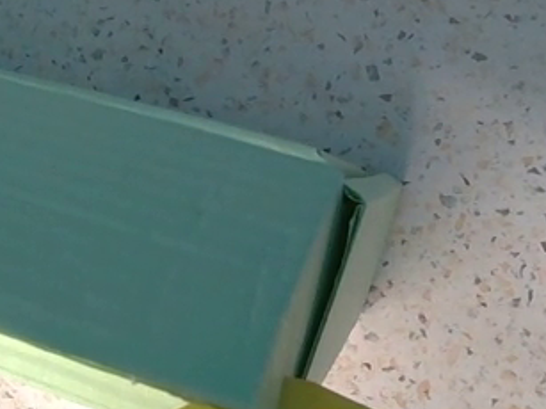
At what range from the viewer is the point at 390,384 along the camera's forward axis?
0.196 metres

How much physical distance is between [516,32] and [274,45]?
66 mm

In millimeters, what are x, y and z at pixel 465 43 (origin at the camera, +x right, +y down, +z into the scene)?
(51, -43, 184)

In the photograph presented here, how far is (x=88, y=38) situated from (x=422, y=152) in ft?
0.348

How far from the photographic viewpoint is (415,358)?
19.4 cm

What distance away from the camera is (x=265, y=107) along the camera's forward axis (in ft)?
0.651

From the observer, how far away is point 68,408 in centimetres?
22.0

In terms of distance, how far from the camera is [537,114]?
0.181 metres

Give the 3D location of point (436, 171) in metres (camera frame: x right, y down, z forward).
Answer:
(0.044, -0.009, 0.189)

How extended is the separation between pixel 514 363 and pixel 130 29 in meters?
0.144

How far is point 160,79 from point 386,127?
0.223ft

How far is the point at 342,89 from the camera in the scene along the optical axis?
19.3 cm

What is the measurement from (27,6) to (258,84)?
80mm

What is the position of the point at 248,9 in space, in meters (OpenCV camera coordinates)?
(-0.007, -0.056, 0.198)

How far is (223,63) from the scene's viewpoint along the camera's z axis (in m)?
0.201

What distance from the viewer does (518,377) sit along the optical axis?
0.616ft

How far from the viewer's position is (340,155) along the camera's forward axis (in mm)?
194

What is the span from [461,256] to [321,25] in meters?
0.074

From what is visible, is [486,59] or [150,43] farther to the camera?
[150,43]
